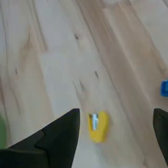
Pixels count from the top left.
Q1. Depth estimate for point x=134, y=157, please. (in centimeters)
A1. 19.7 cm.

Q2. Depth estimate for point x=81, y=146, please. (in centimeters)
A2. 22.2 cm.

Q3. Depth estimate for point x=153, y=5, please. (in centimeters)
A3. 24.9 cm.

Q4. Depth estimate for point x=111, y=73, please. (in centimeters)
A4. 23.9 cm.

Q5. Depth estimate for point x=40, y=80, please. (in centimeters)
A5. 27.5 cm.

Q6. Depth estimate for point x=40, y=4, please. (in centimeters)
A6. 32.9 cm.

